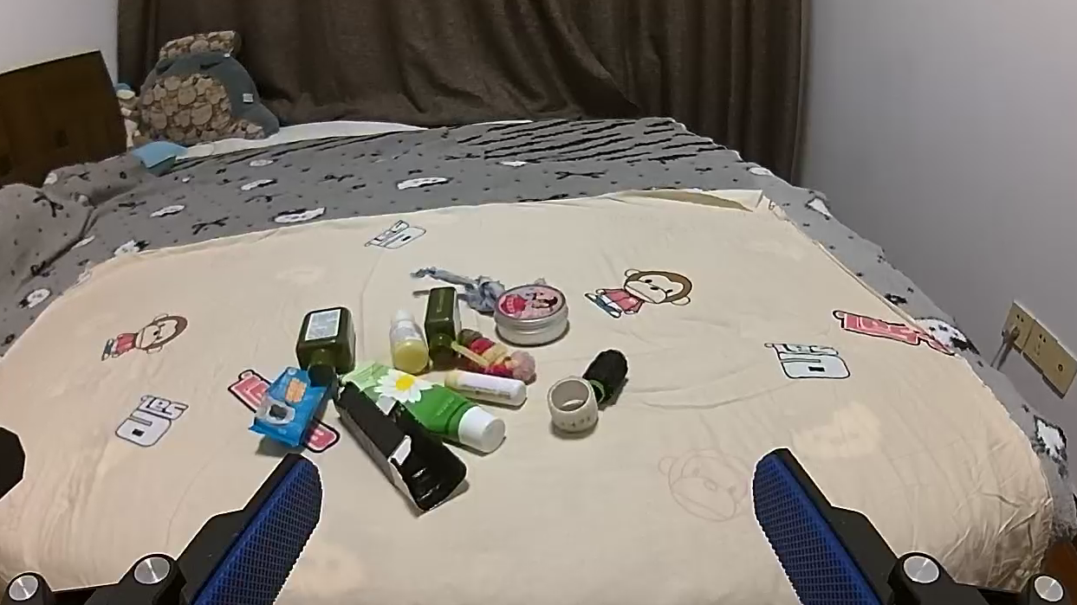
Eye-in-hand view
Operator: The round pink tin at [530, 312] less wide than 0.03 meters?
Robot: no
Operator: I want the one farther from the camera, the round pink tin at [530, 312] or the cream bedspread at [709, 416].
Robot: the round pink tin
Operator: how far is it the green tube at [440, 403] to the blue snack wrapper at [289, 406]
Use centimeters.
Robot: 12.0 centimeters
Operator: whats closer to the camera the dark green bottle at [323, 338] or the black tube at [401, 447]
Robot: the black tube
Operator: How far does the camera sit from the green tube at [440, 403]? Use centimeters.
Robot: 38.9 centimeters
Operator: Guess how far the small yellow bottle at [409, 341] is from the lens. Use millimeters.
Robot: 439 millimeters
